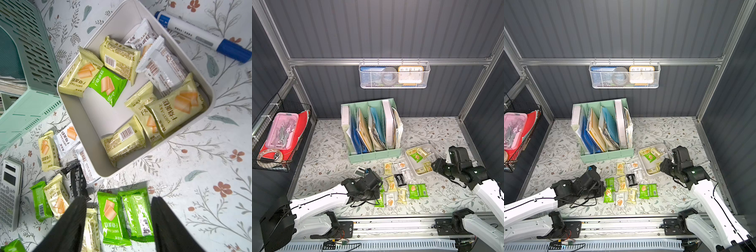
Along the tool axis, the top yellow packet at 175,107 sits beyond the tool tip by four inches.
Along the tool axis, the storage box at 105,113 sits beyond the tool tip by seven inches.
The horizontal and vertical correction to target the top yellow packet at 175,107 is three inches right and one inch up.
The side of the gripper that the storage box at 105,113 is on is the left.
